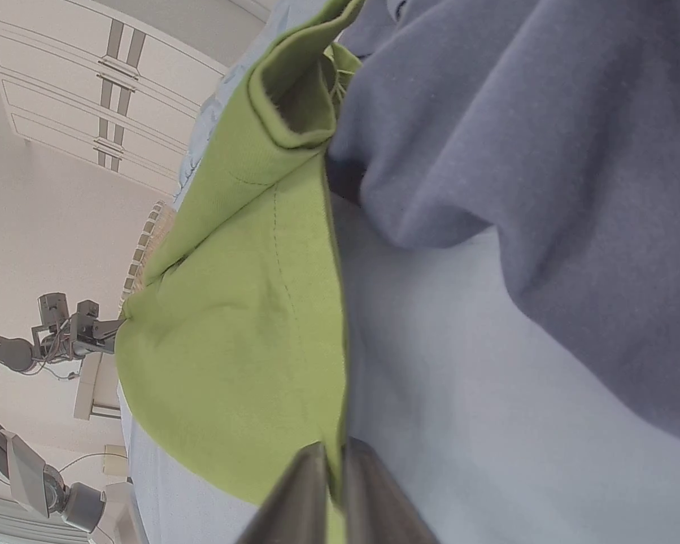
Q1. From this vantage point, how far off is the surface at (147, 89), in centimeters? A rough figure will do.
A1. That's 124cm.

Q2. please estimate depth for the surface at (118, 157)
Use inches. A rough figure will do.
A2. 71in or so.

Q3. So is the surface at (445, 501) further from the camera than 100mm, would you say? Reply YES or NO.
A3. NO

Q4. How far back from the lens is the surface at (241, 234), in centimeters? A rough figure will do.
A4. The depth is 12cm.

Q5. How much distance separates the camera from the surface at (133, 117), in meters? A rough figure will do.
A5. The surface at (133, 117) sits about 1.42m away.

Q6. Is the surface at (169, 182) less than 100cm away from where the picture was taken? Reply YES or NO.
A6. NO

